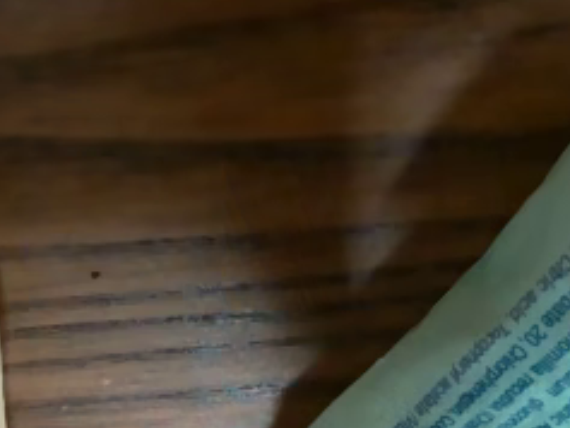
**Question:** distance from camera to the spot at pixel (566, 236) (cm)? Return JSON.
**Answer:** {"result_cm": 6.9}

**Question:** Where along the depth axis is the spot at pixel (523, 18), counting from the camera (cm)? Return JSON.
**Answer:** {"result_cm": 7.1}

**Question:** Camera-to-spot at pixel (450, 70) range (cm)? Return JSON.
**Answer:** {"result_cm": 7.4}

